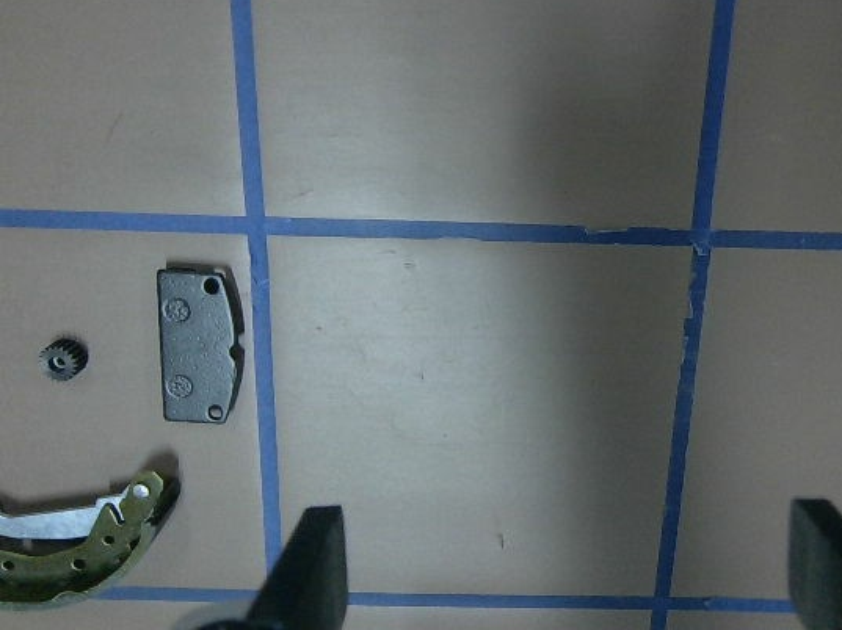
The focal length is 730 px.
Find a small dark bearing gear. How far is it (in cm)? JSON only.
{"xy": [60, 359], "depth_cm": 40.3}
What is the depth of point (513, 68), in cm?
36.9
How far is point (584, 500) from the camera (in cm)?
43.8
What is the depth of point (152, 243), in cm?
39.1
